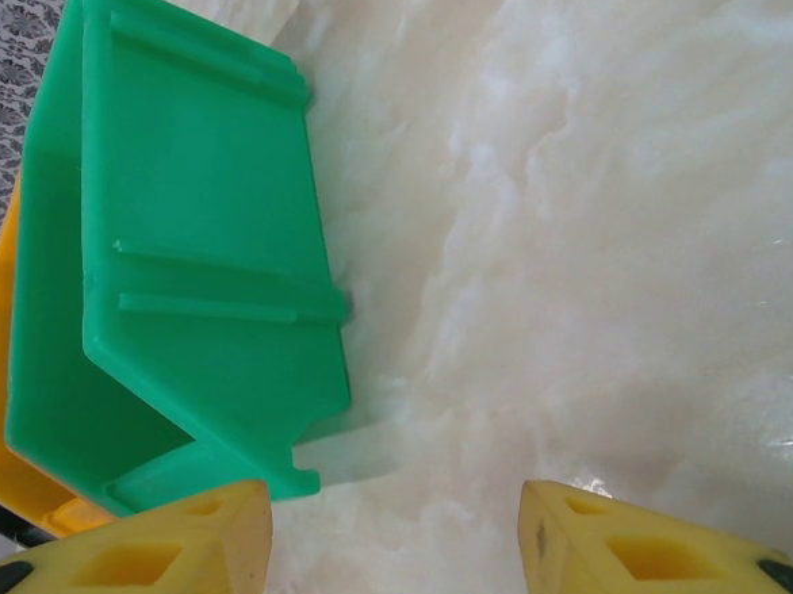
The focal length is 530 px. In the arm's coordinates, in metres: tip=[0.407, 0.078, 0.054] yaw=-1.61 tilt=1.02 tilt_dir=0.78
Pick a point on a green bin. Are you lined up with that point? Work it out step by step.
Green bin: pixel (190, 219)
Spot straight below the gripper: (538, 481)
Gap right in the image ≈ -0.072 m
Gap up in the image ≈ 0.069 m
Image right, in the arm's axes = (cos(yaw), sin(yaw)) = (cos(-1.61), sin(-1.61)) = (-0.039, -0.999)
Image up, in the arm's axes = (-sin(yaw), cos(yaw)) = (0.999, -0.039)
Move = gap right × image right + gap up × image up = -0.072 × (-0.039, -0.999) + 0.069 × (0.999, -0.039) = (0.072, 0.069) m
Target = tip + move = (0.407, 0.078) + (0.072, 0.069) = (0.479, 0.147) m
Distance to move = √(0.072² + 0.069²) = 0.100 m
Lined up (within 0.02 m)? 0.100 ≥ 0.02, so no
